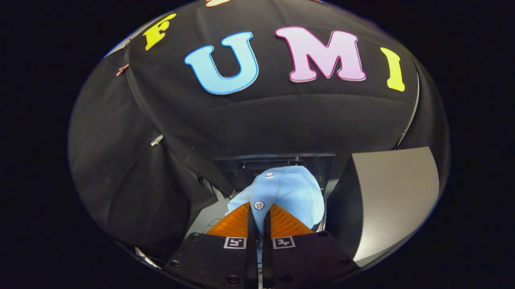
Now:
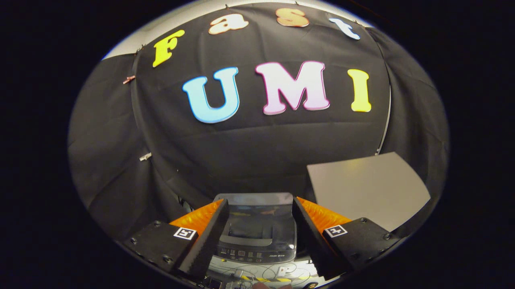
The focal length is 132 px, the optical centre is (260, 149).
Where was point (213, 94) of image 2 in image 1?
[224, 63]
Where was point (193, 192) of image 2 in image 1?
[212, 168]
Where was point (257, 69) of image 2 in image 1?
[278, 32]
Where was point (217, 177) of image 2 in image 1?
[237, 153]
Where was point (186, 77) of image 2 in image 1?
[187, 50]
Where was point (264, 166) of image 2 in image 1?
[290, 141]
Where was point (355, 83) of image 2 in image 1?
[390, 61]
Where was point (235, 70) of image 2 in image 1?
[248, 34]
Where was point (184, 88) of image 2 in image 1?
[187, 61]
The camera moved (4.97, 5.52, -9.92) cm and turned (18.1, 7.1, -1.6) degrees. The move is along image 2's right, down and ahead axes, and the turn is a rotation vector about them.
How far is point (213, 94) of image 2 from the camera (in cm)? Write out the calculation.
In image 1: (224, 63)
Lens distortion: too large to triangulate
Depth ~ 61.2 cm
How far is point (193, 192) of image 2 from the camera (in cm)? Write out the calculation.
In image 1: (212, 168)
Lens distortion: too large to triangulate
Depth ~ 101.7 cm
